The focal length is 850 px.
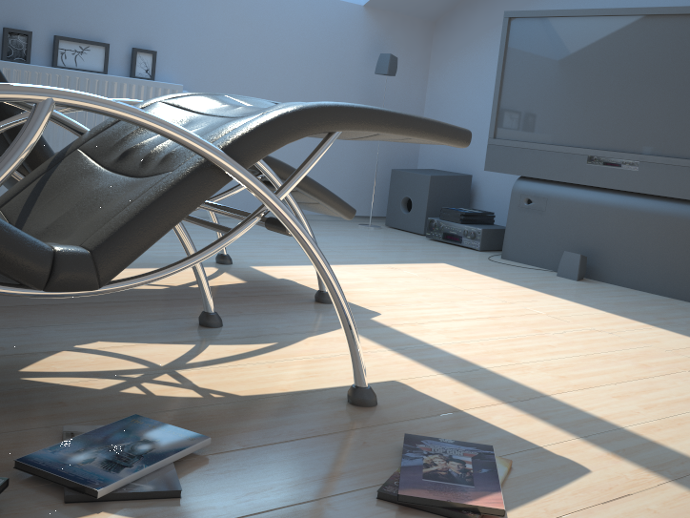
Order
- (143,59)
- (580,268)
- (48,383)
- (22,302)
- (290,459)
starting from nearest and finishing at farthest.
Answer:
(290,459) < (48,383) < (22,302) < (580,268) < (143,59)

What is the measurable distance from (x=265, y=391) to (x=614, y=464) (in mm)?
823

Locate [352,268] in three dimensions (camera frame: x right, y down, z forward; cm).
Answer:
(3, 4, 402)

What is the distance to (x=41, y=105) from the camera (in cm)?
147

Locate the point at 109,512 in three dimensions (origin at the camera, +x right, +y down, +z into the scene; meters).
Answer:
(-0.38, 0.41, 1.40)

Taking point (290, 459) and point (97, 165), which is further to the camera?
point (97, 165)

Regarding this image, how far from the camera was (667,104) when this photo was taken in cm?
422

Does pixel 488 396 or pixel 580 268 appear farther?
pixel 580 268

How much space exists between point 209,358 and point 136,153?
61 cm

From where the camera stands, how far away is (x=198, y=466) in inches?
63.3

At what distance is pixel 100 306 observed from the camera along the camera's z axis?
9.02 ft

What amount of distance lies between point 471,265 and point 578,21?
1475 mm

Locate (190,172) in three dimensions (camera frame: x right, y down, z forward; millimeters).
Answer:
(-316, -177, 1724)

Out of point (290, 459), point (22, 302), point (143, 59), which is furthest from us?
point (143, 59)

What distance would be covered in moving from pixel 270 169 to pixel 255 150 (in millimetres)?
1141

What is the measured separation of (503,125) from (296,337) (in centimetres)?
278

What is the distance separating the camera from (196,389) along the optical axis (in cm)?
204

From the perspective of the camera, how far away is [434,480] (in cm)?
159

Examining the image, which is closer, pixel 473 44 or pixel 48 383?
pixel 48 383

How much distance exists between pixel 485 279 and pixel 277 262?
3.36 feet

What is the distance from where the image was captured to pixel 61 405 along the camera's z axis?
1.84 meters

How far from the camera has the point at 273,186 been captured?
300 centimetres

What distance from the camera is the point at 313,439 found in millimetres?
1806
